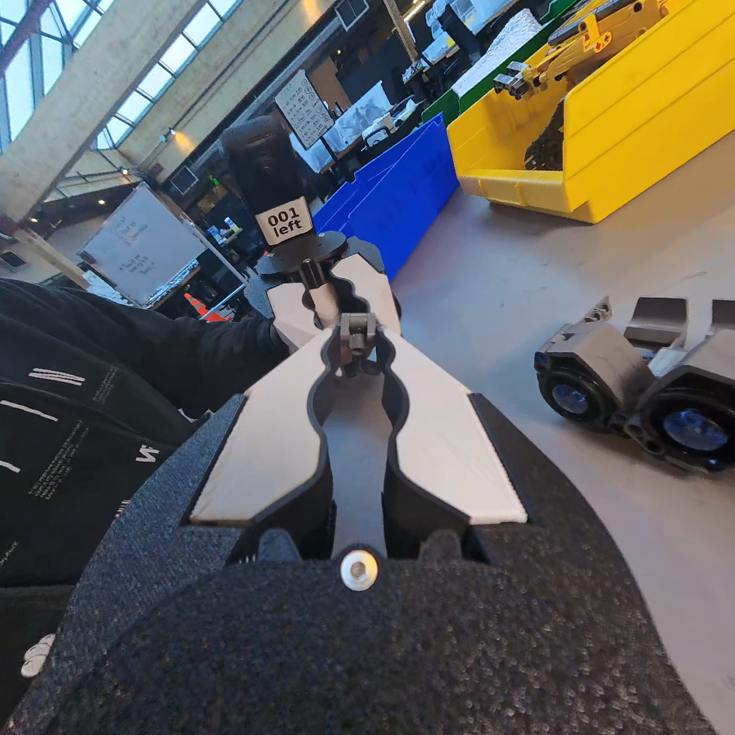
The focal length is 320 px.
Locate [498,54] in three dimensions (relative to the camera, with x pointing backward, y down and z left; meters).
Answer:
(-0.520, -0.510, -0.212)

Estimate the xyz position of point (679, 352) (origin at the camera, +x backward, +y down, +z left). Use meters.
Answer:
(-0.150, -0.007, -0.142)

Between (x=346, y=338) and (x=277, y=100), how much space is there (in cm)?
245.4

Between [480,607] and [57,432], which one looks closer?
[480,607]

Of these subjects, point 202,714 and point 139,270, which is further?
point 139,270

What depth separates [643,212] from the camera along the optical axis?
24.2 centimetres

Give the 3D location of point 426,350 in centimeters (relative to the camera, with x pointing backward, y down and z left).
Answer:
(-29.2, -1.6, -5.2)

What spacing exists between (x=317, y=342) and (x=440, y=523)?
0.241 feet

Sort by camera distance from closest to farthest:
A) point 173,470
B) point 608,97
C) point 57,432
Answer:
point 173,470
point 608,97
point 57,432

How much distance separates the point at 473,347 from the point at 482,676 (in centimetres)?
23.1

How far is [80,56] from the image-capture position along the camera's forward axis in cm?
351.1

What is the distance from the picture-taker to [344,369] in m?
0.157

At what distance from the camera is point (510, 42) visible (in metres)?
0.512

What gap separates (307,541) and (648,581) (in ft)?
0.554

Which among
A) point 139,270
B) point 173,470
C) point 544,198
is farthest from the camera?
point 139,270

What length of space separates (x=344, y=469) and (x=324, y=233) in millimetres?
188

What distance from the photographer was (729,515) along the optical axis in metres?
0.119

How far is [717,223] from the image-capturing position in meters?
0.199

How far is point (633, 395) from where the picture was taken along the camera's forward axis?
141mm

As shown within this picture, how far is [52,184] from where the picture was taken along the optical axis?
13.386 feet

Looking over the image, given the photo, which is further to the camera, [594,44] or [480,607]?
[594,44]

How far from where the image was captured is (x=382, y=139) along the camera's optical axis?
1.930 m

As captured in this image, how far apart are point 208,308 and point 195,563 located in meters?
4.358
